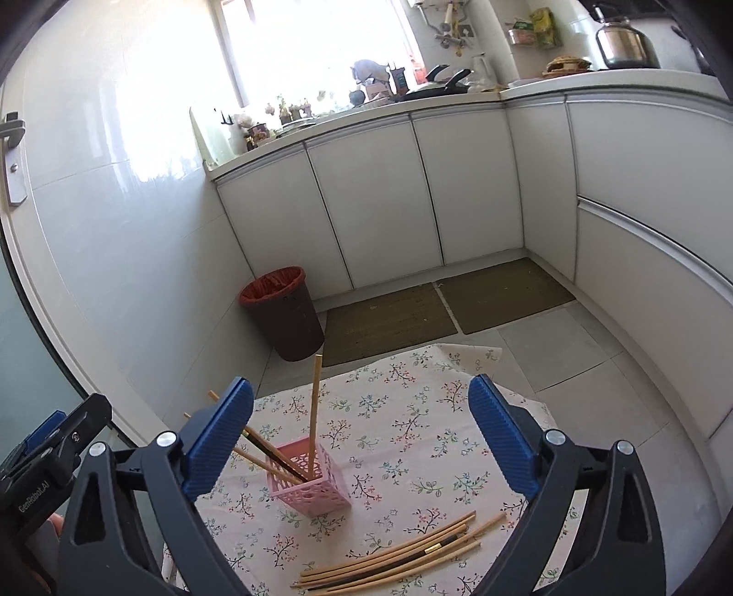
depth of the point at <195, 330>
73 centimeters
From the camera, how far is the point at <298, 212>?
104 centimeters
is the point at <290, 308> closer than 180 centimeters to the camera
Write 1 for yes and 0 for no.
1
